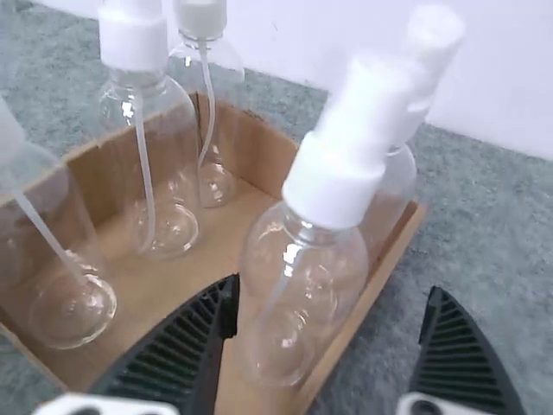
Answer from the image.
Input: From where this photo was taken, how far away is the point at (212, 94)? (Unit: mm) No need to be exact. Answer in JSON.
Output: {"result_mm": 191}
Input: From where this photo was taken, how far away is the point at (409, 359)? (Unit: mm) No need to be exact. Answer in JSON.
Output: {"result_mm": 197}
Input: From where this photo was taken, how far away is the point at (365, 336)? (Unit: mm) No need to be exact. Answer in JSON.
Output: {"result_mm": 202}
Input: From where this photo was taken, how far away is the point at (435, 392)? (Unit: mm) No need to be exact. Answer in JSON.
Output: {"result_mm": 81}
Input: From where this photo was taken, how far away is the point at (352, 369)? (Unit: mm) No need to be exact. Answer in JSON.
Output: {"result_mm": 191}
Input: From where this photo was taken, how far away is the point at (275, 13)? (Unit: mm) No need to be exact. Answer in JSON.
Output: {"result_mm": 356}
Input: Estimate depth: the point at (509, 79). (Unit: mm) No need to be exact. Answer in JSON.
Output: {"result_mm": 316}
